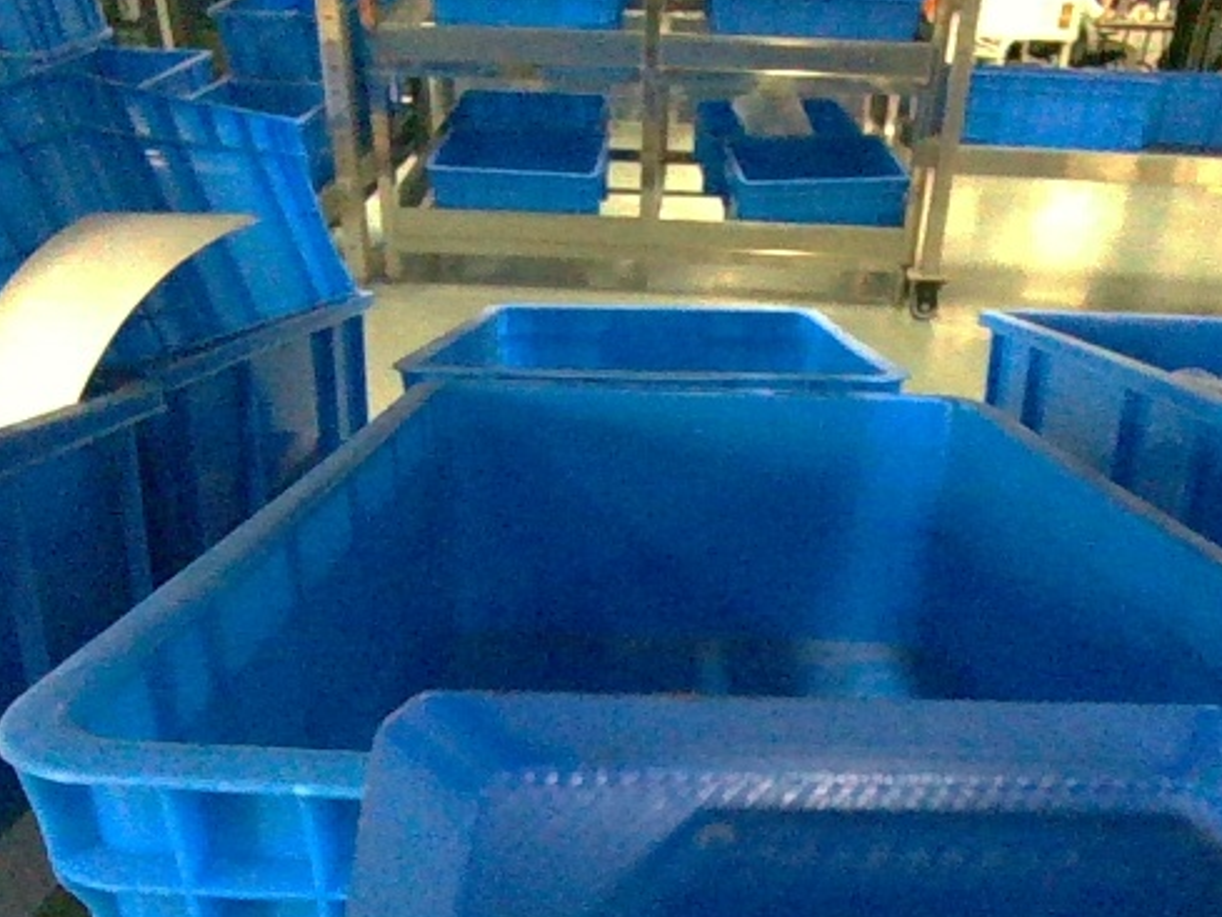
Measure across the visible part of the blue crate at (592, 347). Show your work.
True size ≈ 31.5 cm
Edge pixels: (428, 346), (868, 349)
Size in the image = √((868 - 428)² + (349 - 346)²) = 440 px
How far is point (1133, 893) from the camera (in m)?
0.072
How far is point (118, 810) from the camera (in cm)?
19.7
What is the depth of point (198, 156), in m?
0.694
